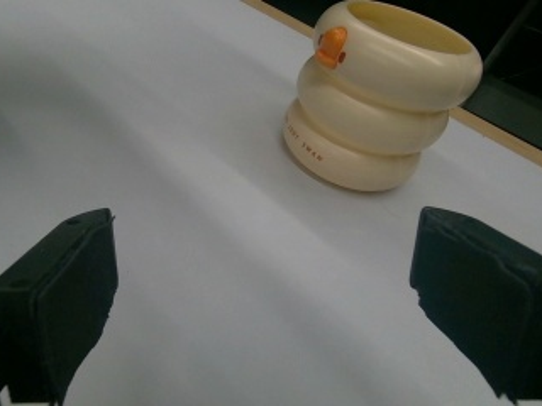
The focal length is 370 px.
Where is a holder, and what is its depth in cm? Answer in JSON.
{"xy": [380, 102], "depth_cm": 21.0}
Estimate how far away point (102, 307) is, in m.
0.09
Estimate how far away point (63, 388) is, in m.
0.07
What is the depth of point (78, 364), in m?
0.07
